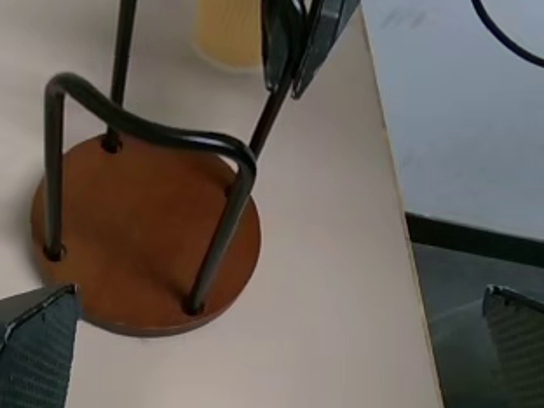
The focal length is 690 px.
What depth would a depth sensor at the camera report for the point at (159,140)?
0.215 metres.
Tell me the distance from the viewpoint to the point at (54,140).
0.242 metres.
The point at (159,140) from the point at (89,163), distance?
0.133 metres.
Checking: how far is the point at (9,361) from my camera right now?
0.070 metres.
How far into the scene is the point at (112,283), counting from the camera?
0.296 metres.
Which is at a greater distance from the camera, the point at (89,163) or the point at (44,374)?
The point at (89,163).
